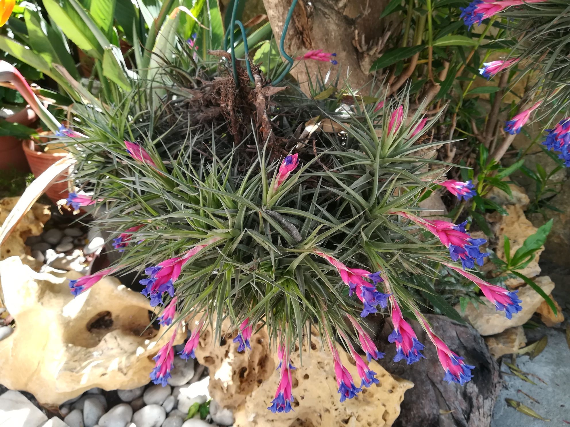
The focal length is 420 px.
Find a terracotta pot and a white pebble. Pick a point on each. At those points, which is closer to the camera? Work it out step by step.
Terracotta pot: pixel (42, 165), depth ~ 67.8 cm
White pebble: pixel (89, 396), depth ~ 51.8 cm
Compare the depths: 51.8 < 67.8
Closer to the camera: white pebble
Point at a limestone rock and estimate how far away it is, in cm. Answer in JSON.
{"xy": [498, 319], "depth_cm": 57.2}
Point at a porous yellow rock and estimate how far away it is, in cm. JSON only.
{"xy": [506, 341], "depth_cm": 58.3}
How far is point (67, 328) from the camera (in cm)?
47.7
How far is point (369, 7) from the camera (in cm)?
42.3
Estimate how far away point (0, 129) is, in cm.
66.3
